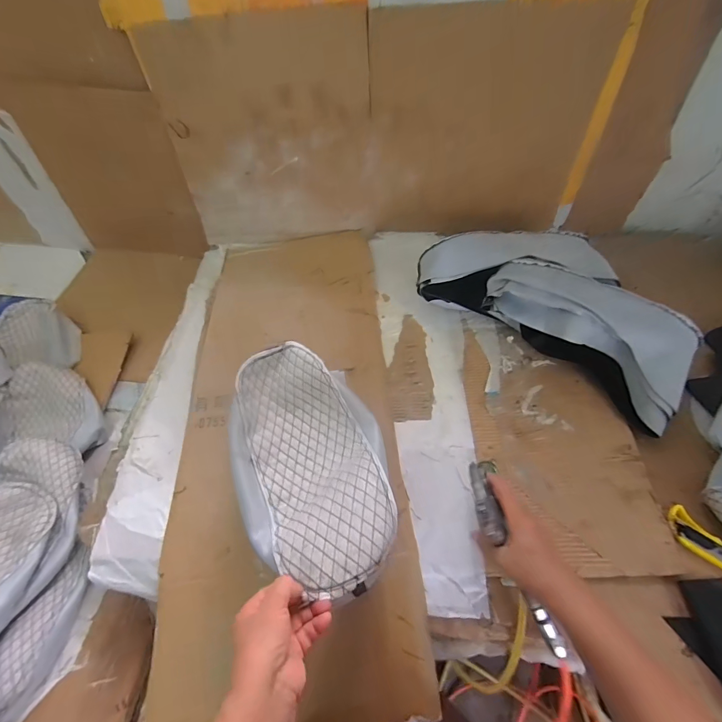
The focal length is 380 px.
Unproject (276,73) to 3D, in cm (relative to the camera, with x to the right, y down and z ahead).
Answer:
(-15.8, -54.0, 71.8)

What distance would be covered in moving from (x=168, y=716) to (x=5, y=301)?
3.536ft

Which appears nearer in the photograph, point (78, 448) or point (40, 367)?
point (78, 448)

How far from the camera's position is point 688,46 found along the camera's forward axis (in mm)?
605

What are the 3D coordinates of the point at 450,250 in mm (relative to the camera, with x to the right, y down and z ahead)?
(172, -214, 739)

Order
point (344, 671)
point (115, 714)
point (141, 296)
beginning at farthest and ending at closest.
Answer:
point (141, 296) → point (115, 714) → point (344, 671)

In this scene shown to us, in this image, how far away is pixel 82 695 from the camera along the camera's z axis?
1.919ft

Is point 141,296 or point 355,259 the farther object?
point 141,296

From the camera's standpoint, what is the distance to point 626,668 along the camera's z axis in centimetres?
34.2

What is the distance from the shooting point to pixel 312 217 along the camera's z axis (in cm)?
91.5

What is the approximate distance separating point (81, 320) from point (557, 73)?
1144 mm

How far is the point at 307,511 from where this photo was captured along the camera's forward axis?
44.1 centimetres

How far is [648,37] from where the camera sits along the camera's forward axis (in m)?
0.647

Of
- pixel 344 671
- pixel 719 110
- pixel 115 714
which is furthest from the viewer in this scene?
pixel 719 110

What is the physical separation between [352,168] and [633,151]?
0.556 metres

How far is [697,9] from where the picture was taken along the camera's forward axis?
57.8 centimetres

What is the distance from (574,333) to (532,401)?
0.134m

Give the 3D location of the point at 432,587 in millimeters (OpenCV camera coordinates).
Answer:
(100, 315, 533)

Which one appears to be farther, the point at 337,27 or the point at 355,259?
the point at 355,259

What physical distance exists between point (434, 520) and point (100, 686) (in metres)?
0.574

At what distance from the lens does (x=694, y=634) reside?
0.481 m

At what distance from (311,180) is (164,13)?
36.2cm

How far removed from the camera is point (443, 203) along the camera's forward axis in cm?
84.9
